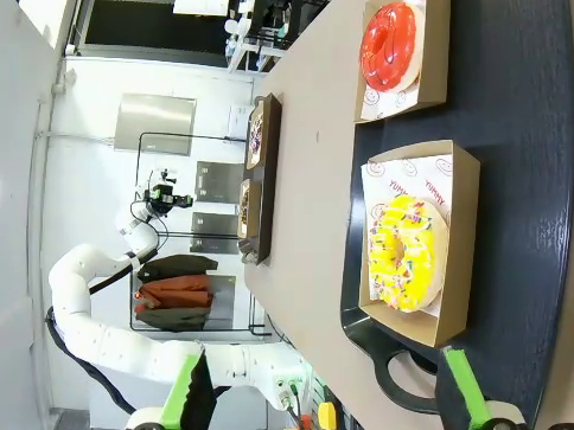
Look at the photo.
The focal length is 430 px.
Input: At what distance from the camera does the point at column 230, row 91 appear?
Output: 4.44 metres.
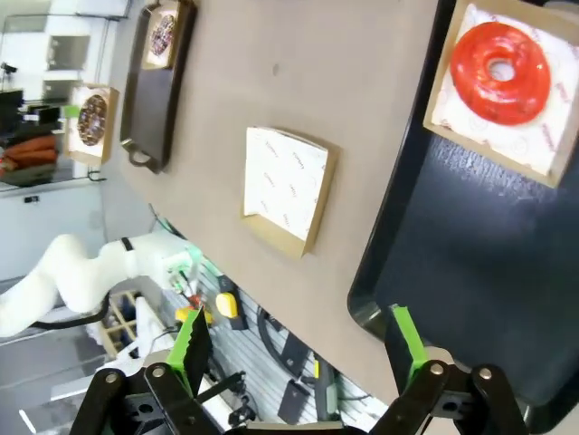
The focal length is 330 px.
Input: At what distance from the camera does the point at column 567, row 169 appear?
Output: 0.21 metres.
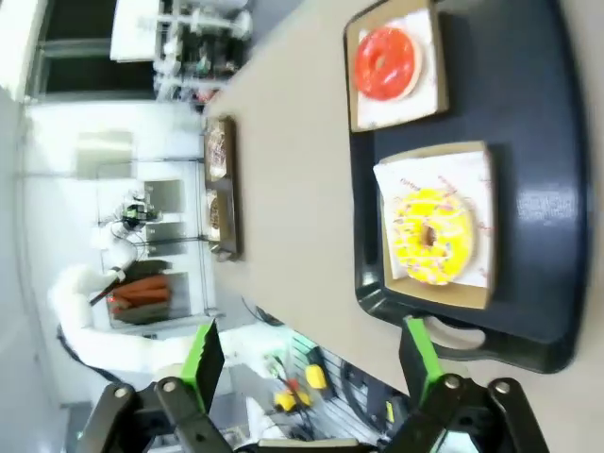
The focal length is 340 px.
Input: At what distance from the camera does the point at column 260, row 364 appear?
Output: 1.02 metres.
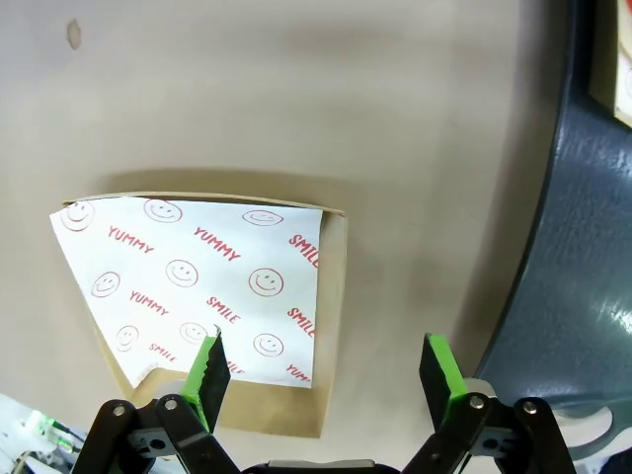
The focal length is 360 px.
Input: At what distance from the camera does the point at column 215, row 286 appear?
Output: 0.18 metres.
